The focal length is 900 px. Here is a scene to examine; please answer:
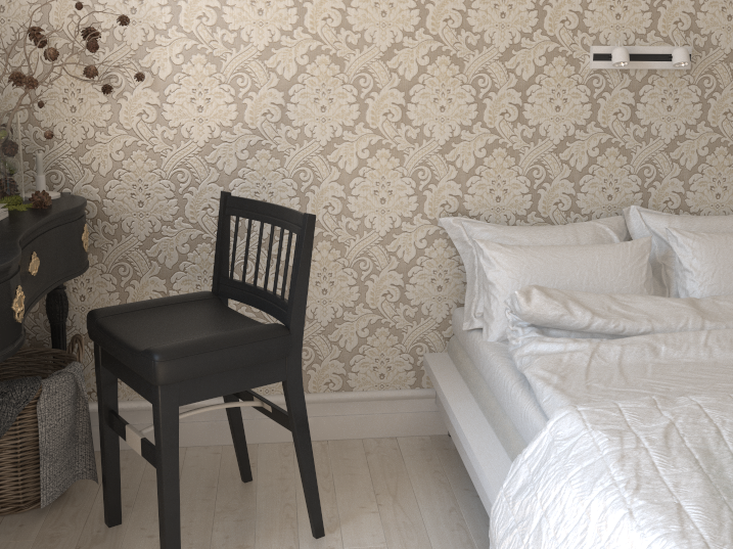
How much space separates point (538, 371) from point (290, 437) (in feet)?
3.46

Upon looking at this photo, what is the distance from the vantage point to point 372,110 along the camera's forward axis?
2.76m

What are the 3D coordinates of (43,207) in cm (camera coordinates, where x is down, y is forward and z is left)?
(-18, 242, 86)

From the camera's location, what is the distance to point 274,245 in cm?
283

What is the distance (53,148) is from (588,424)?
1.78 metres

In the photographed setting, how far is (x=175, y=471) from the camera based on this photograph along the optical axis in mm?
2105

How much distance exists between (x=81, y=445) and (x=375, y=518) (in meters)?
0.87

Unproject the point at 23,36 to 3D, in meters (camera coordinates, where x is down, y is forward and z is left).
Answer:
(-0.69, 2.60, 1.00)

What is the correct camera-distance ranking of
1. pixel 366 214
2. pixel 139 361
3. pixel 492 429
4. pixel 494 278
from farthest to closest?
pixel 366 214, pixel 494 278, pixel 492 429, pixel 139 361

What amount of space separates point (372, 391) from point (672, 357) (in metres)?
1.03

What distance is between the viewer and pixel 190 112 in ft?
8.87

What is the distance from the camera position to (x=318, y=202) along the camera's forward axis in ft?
9.21

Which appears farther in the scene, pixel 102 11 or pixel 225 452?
pixel 225 452

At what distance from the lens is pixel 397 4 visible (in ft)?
8.82

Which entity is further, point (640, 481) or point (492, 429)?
point (492, 429)

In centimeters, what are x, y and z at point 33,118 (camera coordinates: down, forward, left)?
(-46, 266, 98)

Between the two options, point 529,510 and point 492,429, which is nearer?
point 529,510

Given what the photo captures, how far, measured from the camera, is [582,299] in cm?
247

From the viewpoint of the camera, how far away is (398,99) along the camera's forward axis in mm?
2757

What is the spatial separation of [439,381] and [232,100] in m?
1.05

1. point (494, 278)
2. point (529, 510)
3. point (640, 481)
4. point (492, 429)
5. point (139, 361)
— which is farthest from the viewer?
point (494, 278)

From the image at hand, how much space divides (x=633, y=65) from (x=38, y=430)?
2.06m

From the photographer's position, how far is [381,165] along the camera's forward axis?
110 inches
